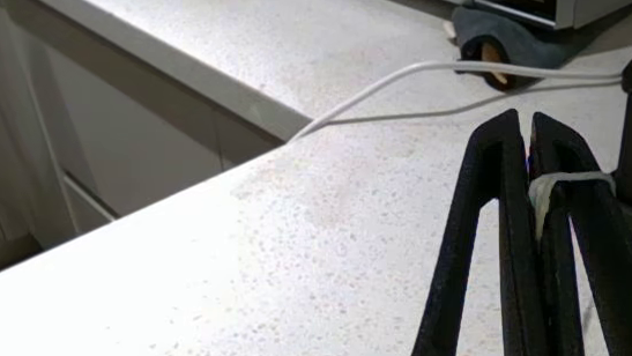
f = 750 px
In the real scene, the spot at <361, 288> and the spot at <46, 165> are separated by forty-five inches, point to point.
The distance between the lens and the spot at <210, 272> is nineteen inches.
Measured from the camera, the closer of the spot at <46, 165> and the spot at <124, 224> is the spot at <124, 224>.
In the depth comparison of the spot at <69, 123> and the spot at <190, 215>, the closer one is the spot at <190, 215>.
The spot at <75, 216> appears at a camera distance of fifty-seven inches.
The camera's distance to the spot at <361, 288> comes out to seventeen inches.
